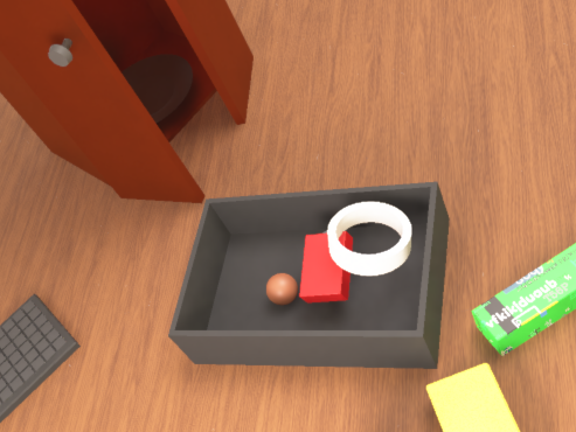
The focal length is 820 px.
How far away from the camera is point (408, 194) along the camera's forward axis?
0.97 metres

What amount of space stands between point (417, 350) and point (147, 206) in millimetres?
504

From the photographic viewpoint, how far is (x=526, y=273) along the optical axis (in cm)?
92.6

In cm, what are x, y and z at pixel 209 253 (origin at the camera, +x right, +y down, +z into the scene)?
(-10.1, 4.9, 104.5)

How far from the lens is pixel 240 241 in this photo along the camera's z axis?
109.4cm

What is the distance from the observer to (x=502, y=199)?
99.6cm

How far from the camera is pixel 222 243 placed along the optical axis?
108.1 centimetres

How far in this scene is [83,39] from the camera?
92.5cm

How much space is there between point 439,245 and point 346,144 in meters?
0.25

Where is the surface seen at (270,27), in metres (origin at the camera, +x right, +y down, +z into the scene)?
(-0.029, -0.310, 1.348)

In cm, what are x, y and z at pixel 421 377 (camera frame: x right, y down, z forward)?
(14.5, 17.7, 89.4)

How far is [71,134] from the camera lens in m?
1.11

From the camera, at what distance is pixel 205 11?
1.14 metres

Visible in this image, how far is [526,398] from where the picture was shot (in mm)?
842
